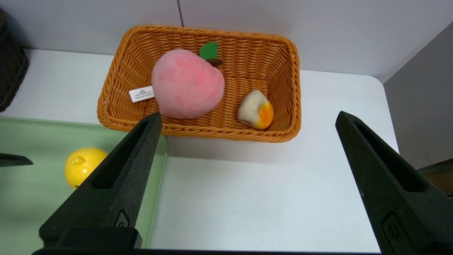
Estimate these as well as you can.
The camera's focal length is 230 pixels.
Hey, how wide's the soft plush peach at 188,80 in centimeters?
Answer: approximately 11.6 centimeters
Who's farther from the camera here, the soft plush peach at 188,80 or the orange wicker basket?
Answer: the orange wicker basket
